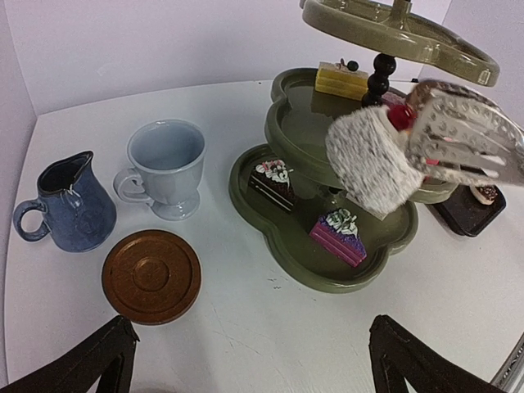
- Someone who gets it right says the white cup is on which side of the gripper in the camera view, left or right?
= left
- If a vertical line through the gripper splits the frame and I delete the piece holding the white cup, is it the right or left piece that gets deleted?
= left
